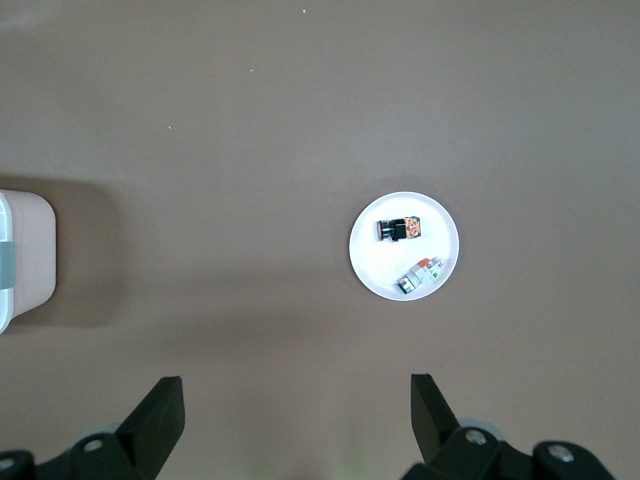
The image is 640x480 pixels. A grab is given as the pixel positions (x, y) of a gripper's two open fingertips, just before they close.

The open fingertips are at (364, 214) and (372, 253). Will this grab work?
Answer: No

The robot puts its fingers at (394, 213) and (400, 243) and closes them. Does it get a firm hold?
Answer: Yes

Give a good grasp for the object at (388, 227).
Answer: [[397, 211], [401, 245]]

